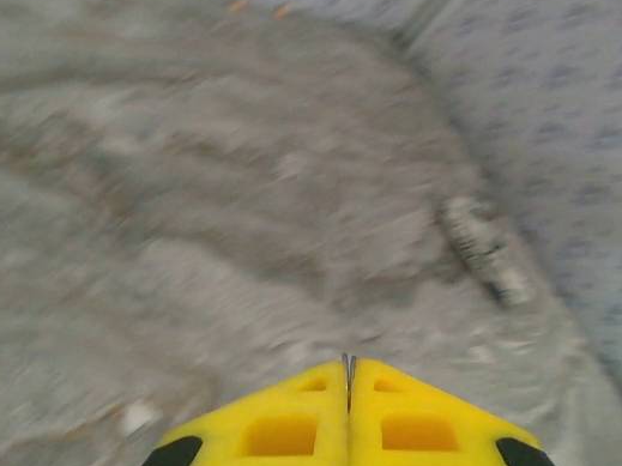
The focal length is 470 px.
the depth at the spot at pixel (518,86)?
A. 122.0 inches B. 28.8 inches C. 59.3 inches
B
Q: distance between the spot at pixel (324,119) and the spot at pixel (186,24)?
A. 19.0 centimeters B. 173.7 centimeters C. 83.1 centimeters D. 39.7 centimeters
A
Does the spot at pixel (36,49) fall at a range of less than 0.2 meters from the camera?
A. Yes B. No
B
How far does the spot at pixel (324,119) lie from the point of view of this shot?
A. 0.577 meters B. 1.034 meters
A
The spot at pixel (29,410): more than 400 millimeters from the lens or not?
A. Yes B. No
B
